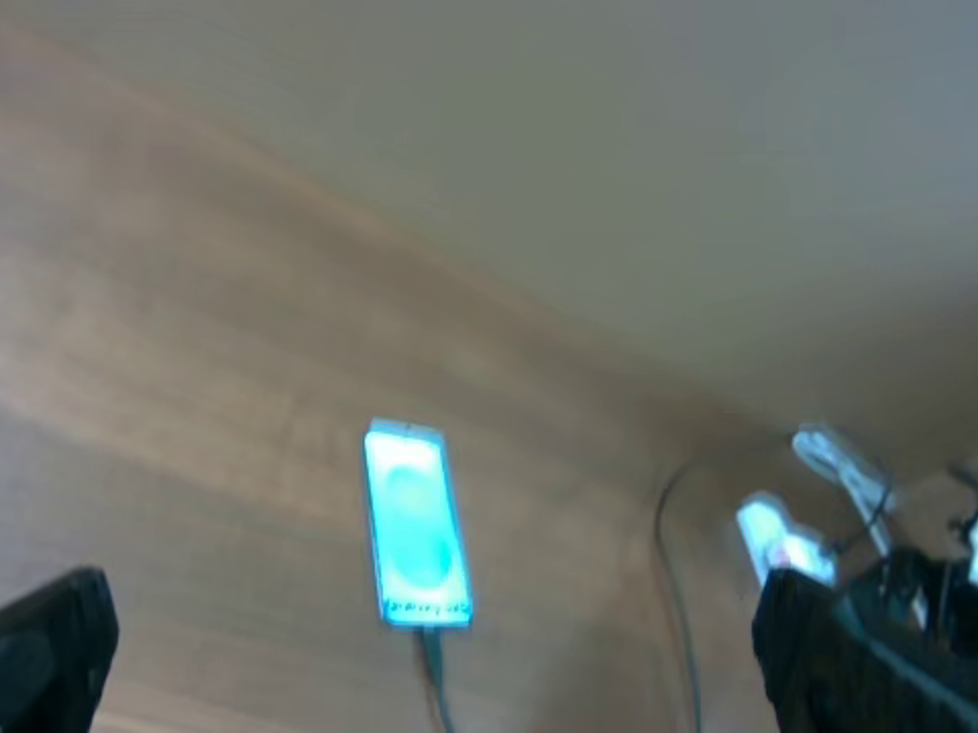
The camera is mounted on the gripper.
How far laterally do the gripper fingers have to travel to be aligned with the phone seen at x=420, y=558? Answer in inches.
Maybe 0.6 inches left.
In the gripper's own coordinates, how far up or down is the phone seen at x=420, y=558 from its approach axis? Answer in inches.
Move 9.8 inches down.
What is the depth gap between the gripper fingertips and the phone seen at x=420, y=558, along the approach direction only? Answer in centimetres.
28.3 centimetres along the approach axis.
